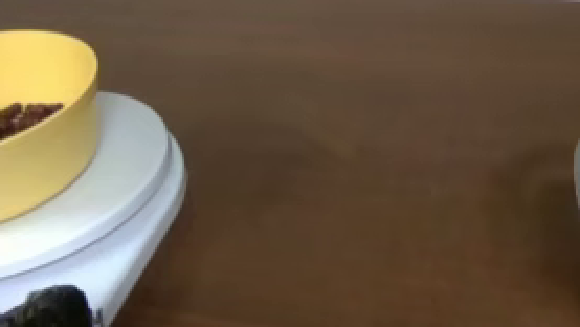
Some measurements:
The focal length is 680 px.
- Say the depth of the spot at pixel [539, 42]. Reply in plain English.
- It's about 50.7 cm away.
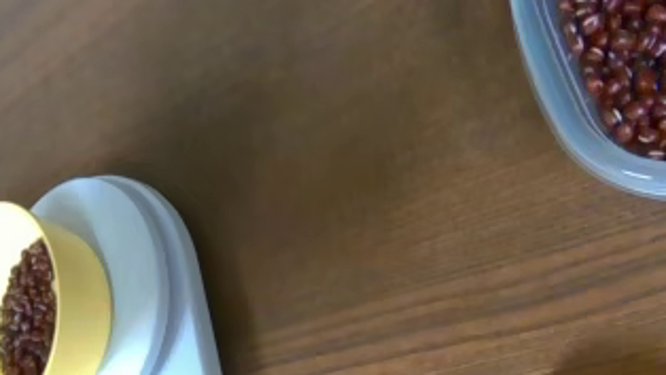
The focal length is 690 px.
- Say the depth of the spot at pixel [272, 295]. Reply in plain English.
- It's about 35.4 cm away.
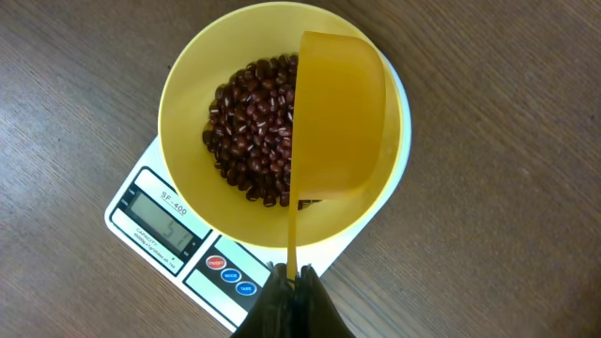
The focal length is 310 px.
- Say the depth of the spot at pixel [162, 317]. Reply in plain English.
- It's about 24.7 cm away.
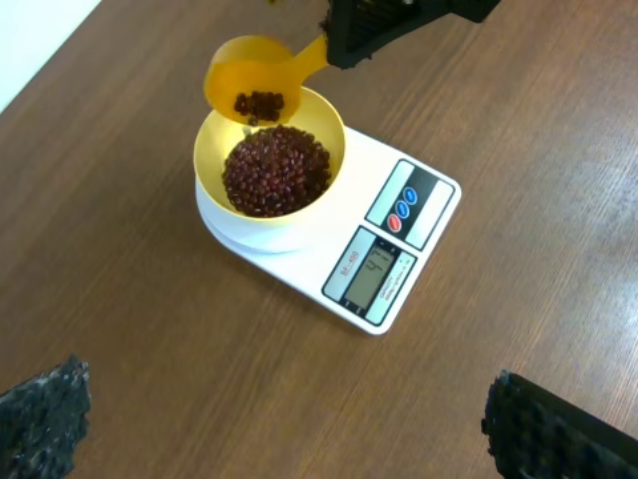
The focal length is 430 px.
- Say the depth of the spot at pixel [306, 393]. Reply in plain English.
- It's about 35.1 cm away.
